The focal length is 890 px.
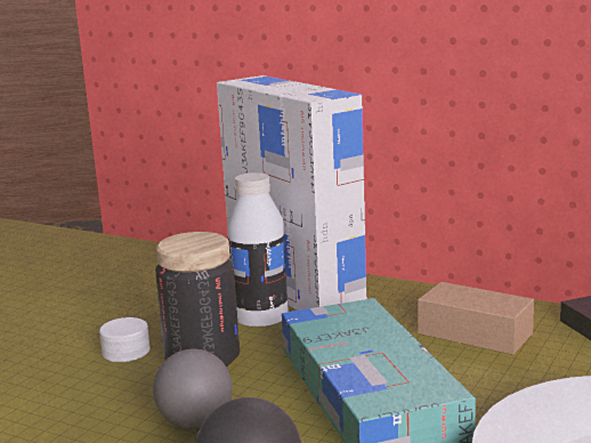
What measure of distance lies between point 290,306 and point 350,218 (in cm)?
11.0

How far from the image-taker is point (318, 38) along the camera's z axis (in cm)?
126.3

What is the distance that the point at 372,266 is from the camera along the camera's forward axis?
132.8 centimetres

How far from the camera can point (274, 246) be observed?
794 millimetres

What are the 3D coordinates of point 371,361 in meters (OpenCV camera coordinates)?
(0.056, 0.103, 0.656)

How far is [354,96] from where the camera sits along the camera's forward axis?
2.532 ft

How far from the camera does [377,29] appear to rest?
3.987 feet

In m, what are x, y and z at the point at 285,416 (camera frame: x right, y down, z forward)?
(-0.006, 0.119, 0.548)

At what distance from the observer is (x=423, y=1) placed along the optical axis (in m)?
1.172

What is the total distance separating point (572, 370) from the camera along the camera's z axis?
0.701 meters

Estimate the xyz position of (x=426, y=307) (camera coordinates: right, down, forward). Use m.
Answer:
(0.112, 0.074, 0.766)

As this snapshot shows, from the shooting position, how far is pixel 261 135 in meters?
0.825

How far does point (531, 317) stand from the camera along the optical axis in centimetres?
75.6
